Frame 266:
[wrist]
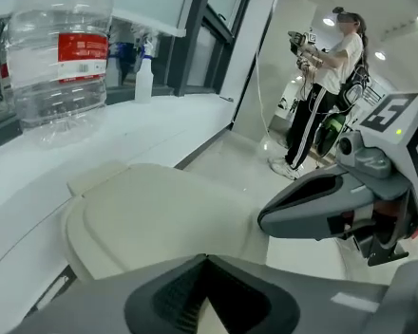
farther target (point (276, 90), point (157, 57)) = point (276, 90)
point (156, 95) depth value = 32.4 in
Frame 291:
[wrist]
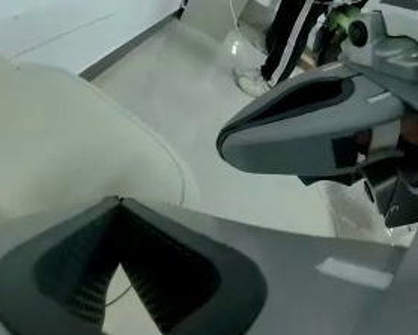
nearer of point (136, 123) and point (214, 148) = point (136, 123)
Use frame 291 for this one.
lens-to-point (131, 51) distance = 39.6 in
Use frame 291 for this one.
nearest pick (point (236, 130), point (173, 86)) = point (236, 130)
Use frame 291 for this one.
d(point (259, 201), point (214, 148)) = 10.7 in
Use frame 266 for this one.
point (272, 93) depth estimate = 58.5 in
